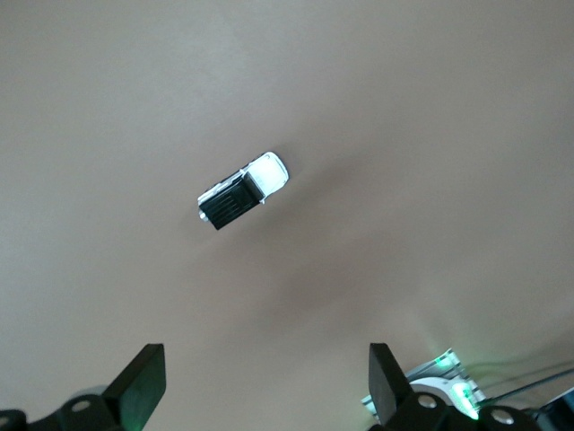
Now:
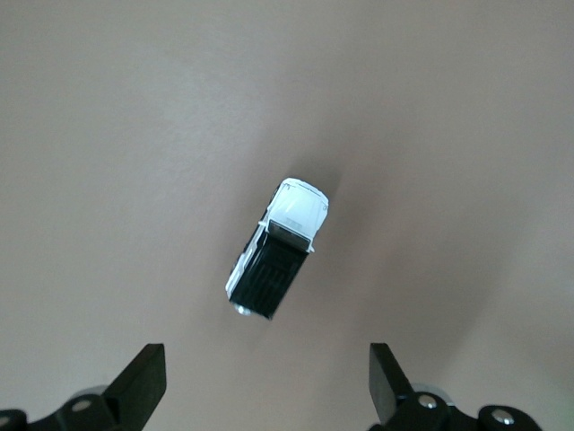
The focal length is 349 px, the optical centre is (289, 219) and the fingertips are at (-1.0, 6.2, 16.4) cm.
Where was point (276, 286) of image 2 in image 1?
[231, 212]
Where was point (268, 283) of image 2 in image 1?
[227, 208]
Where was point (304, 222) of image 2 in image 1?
[266, 183]
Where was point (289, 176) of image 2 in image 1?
[272, 151]
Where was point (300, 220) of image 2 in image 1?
[265, 181]
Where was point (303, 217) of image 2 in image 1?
[267, 180]
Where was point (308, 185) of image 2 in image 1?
[281, 162]
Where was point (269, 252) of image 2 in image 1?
[237, 190]
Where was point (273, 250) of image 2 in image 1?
[241, 190]
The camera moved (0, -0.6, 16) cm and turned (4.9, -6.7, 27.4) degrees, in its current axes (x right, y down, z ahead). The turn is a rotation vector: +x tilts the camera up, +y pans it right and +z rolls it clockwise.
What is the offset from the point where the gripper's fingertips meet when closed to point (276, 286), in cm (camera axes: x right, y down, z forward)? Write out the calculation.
In image 1: (231, 212)
Lens distortion: small
Corrected for the turn = (231, 212) rotated by (-4.9, 6.7, -27.4) degrees = (281, 258)
Disparity in y = 258 - 286 = -28 px
Pixels from centre = 258 - 219 = 39 px
Depth = (focal length * move down - pixels from centre * move ahead) / disparity = (349 * (-0.6) - 39 * 16) / (-28) = (-209.4 - 624) / (-28) = -833.4 / (-28) = 29.8 cm
Right of the camera = (x - centre x) * depth / focal length = (276 - 289) * 29.8 / 349 = -1.1 cm
Down from the camera = (y - centre y) * depth / focal length = (286 - 219) * 29.8 / 349 = 5.7 cm
From the fingertips = (right, down, depth) - fingertips = (-1.1, 5.7, 29.8) - (-1.0, 6.2, 16.4) = (-0.1, -0.5, 13.4) cm
If I closed now, would that point be between the fingertips? no
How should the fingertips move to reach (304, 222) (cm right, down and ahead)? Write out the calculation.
In image 1: (266, 183)
Lens distortion: small
Corrected for the turn = (266, 183) rotated by (-4.9, 6.7, -27.4) degrees = (298, 217)
Disparity in x = 298 - 304 = -6 px, too small to triangulate
Depth by eye ≈ 31.0 cm
Right of the camera = (x - centre x) * depth / focal length = (304 - 289) * 31.0 / 349 = 1.3 cm
Down from the camera = (y - centre y) * depth / focal length = (222 - 219) * 31.0 / 349 = 0.3 cm
From the fingertips = (right, down, depth) - fingertips = (1.3, 0.3, 31.0) - (-1.0, 6.2, 16.4) = (2.3, -5.9, 14.6) cm
If I closed now, would that point be between the fingertips? no
